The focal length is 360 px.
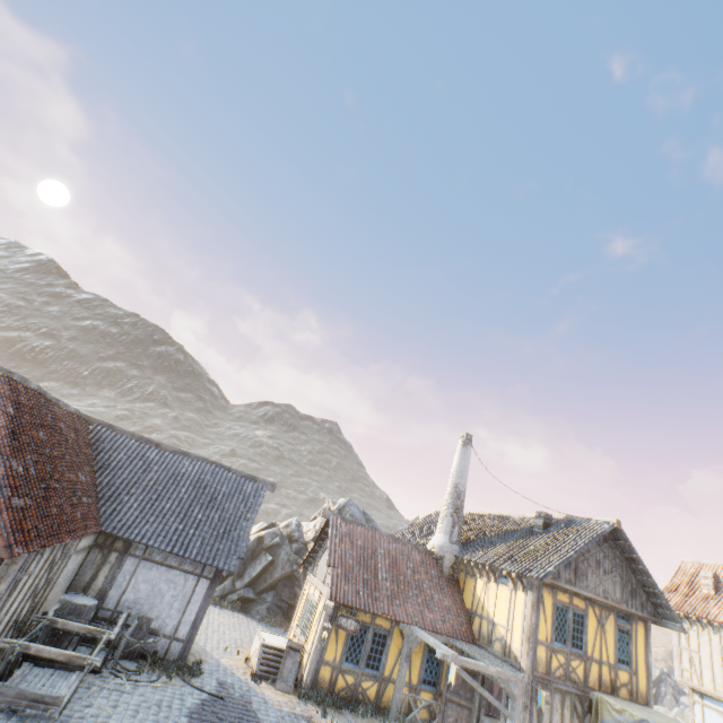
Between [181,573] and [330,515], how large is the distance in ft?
21.0

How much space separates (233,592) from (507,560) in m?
14.9

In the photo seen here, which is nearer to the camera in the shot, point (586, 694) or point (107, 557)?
point (107, 557)

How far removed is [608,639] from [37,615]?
730 inches

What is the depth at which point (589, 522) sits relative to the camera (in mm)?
15422

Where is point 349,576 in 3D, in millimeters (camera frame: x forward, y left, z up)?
(14492, 476, -8627)

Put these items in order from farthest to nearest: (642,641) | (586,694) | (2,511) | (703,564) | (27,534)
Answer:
1. (703,564)
2. (642,641)
3. (586,694)
4. (27,534)
5. (2,511)

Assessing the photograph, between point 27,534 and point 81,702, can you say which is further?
point 81,702

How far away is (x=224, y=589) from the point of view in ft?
66.5

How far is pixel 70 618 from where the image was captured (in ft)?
31.3

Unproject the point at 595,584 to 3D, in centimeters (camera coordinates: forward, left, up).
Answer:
(1399, -907, -864)

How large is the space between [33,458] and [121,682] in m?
6.40

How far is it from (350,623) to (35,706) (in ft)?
29.2

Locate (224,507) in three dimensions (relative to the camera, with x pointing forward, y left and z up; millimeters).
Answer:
(13625, 5173, -5514)

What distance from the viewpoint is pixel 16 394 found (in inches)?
347

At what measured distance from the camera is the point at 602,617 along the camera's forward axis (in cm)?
1390

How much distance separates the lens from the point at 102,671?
9617 mm

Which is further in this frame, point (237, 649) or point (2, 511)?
point (237, 649)

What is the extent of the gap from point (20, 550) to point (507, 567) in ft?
48.6

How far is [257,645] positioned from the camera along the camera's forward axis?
45.9 ft

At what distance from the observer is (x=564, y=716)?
40.1 feet

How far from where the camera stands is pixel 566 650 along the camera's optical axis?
511 inches

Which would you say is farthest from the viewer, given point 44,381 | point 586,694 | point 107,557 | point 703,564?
point 44,381
